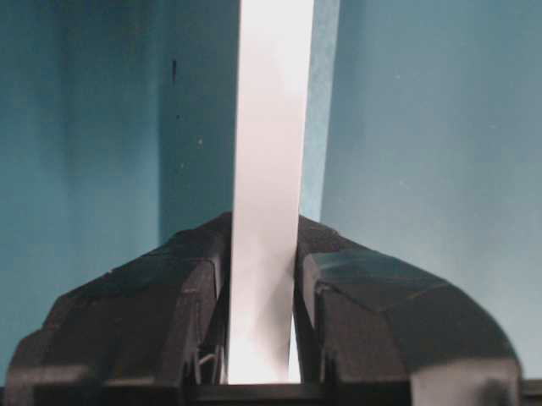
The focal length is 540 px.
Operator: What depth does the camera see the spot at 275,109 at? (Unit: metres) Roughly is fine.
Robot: Close to 0.12 metres.
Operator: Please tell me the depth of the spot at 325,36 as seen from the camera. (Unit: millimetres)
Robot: Close to 188 millimetres.
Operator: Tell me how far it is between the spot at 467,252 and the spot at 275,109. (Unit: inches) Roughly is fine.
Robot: 5 inches or so.
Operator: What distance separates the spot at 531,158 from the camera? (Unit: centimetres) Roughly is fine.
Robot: It's roughly 20 centimetres from the lens.
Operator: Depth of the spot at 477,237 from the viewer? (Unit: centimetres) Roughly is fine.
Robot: About 21 centimetres.
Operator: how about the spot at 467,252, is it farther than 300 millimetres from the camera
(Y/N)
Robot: N.
